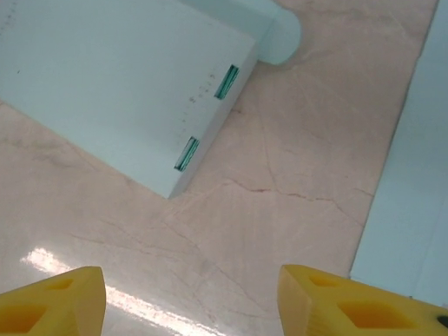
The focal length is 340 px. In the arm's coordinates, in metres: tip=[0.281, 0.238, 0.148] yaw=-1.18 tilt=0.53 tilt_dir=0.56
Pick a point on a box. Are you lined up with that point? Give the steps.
Box: pixel (111, 67)
Going straight down, the gripper lands at: (210, 219)
Gap right in the picture ≈ -0.052 m
Gap up in the picture ≈ 0.092 m
Picture right, in the arm's axes = (cos(yaw), sin(yaw)) = (cos(-1.18), sin(-1.18)) = (0.381, -0.925)
Picture up, in the arm's axes = (-sin(yaw), cos(yaw)) = (0.925, 0.381)
Move = gap right × picture right + gap up × picture up = -0.052 × (0.381, -0.925) + 0.092 × (0.925, 0.381) = (0.065, 0.083) m
Target = tip + move = (0.281, 0.238) + (0.065, 0.083) = (0.346, 0.321) m
Distance to move = √(0.065² + 0.083²) = 0.105 m
Lined up (within 0.02 m)? 0.105 ≥ 0.02, so no
